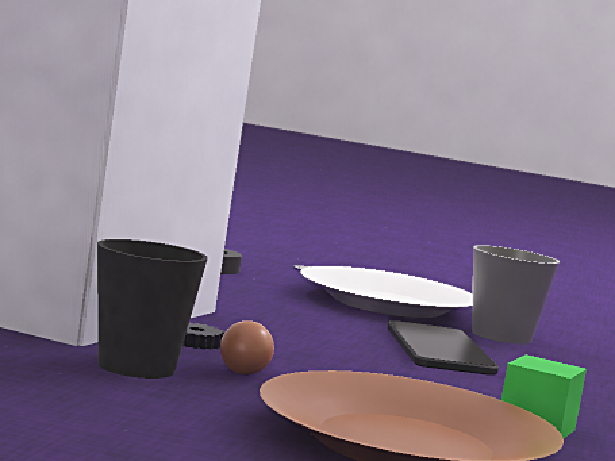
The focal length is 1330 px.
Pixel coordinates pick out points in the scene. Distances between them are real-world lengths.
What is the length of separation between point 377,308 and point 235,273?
0.185 metres

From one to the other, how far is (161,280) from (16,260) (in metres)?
0.153

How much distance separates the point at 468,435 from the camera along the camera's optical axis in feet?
2.926

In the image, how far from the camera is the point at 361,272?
4.795 ft

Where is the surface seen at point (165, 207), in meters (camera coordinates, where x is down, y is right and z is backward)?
(-0.018, -0.114, -1.080)

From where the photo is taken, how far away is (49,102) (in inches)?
39.10

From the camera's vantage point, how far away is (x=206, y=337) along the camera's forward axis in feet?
3.438

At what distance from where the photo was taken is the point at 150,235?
1.066 metres

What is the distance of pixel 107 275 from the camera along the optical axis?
0.924m

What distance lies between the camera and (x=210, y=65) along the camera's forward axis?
3.627 feet

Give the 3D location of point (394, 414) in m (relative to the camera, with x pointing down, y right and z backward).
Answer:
(0.127, 0.060, -0.918)

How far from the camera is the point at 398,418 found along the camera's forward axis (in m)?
0.911

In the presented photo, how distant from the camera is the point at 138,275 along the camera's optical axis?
0.912 m

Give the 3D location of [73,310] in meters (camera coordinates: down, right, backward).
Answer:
(0.059, -0.173, -0.996)
